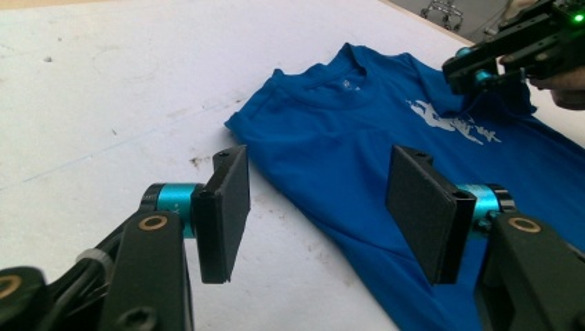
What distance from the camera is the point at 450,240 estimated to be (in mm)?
75

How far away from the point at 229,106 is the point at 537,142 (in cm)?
31.3

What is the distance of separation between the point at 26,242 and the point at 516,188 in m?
0.337

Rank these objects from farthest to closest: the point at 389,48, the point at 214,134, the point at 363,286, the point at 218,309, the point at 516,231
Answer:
1. the point at 389,48
2. the point at 214,134
3. the point at 363,286
4. the point at 218,309
5. the point at 516,231

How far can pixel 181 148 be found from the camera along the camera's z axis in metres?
0.203

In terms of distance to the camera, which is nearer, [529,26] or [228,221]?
[228,221]

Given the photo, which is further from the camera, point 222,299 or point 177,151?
point 177,151

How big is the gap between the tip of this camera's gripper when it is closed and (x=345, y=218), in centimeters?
7.8

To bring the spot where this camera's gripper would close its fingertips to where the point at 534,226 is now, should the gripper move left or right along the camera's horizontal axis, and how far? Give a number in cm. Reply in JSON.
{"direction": "right", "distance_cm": 4.5}

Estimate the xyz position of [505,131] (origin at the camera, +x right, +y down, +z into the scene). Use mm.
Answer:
(223, -35, 311)

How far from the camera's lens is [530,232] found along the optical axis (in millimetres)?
66

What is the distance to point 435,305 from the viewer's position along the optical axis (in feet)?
0.516

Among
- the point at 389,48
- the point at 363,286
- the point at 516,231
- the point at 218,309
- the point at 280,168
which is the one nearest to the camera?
the point at 516,231

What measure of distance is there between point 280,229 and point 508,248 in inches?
5.07

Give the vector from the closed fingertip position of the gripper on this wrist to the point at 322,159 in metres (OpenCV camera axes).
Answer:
(0.011, -0.007, 0.107)

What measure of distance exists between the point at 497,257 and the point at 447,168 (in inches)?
7.93

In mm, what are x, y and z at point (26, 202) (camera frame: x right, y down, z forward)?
(-139, 19, 155)

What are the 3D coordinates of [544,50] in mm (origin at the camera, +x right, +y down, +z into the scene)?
(211, -97, 249)

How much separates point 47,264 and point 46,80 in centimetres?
15.2

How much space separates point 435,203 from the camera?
0.262 feet

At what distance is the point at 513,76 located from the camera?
258 mm

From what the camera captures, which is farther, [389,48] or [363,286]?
[389,48]

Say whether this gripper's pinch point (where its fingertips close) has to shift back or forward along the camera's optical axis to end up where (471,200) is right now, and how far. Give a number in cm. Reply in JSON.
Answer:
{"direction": "back", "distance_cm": 3.9}

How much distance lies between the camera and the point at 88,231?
15.3cm

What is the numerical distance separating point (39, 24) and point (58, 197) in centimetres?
20.3

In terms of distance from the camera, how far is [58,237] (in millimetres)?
147

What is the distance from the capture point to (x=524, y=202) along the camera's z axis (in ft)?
0.795
